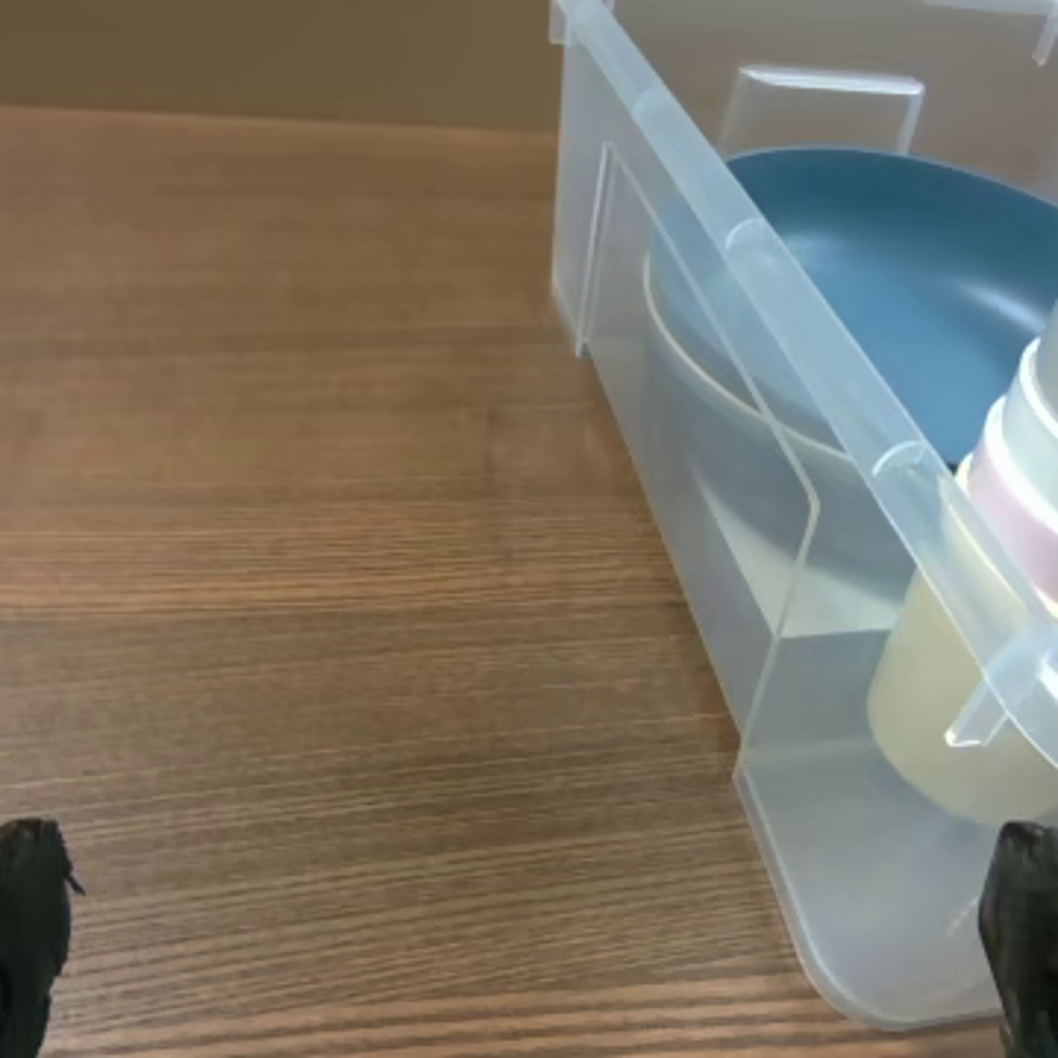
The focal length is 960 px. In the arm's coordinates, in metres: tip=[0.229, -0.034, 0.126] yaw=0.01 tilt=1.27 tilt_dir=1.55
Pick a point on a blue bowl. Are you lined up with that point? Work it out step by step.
Blue bowl: pixel (936, 251)
Where the gripper would land, going straight down: below the picture
Error right in the picture ≈ 0.182 m
Error up in the picture ≈ 0.330 m
Picture right, in the arm's axes = (cos(yaw), sin(yaw)) = (cos(0.01), sin(0.01)) = (1.000, 0.010)
Picture up, in the arm's axes = (-sin(yaw), cos(yaw)) = (-0.010, 1.000)
Move = error right × picture right + error up × picture up = 0.182 × (1.000, 0.010) + 0.330 × (-0.010, 1.000) = (0.179, 0.332) m
Target = tip + move = (0.229, -0.034) + (0.179, 0.332) = (0.408, 0.298) m
Distance to move = √(0.179² + 0.332²) = 0.377 m
Lined up (within 0.02 m)? 0.377 ≥ 0.02, so no
